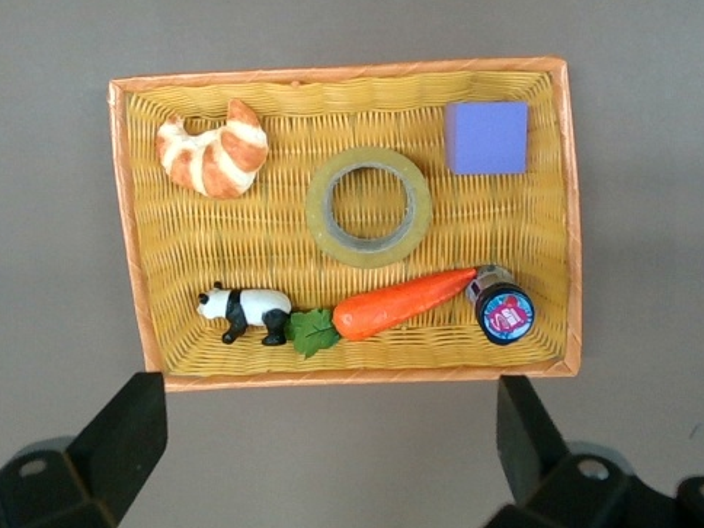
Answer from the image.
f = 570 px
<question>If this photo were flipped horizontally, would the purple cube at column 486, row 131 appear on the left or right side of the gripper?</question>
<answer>Left</answer>
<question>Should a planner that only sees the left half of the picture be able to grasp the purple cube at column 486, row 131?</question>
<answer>No</answer>
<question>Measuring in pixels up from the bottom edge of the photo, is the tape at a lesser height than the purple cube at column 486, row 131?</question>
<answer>Yes</answer>
